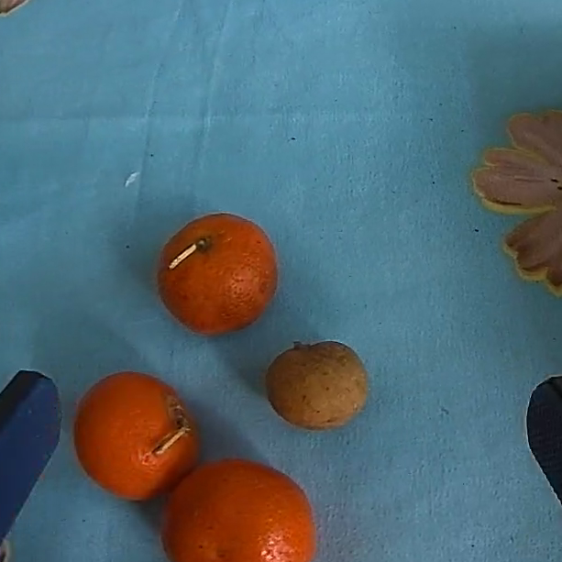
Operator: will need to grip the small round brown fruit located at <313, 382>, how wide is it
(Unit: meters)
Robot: 0.027 meters
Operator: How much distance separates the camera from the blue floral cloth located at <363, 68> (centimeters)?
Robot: 21.3 centimeters
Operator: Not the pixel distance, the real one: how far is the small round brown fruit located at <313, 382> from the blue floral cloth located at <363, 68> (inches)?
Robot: 5.0 inches
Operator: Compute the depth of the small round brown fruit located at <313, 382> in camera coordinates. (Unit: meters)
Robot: 0.139 meters
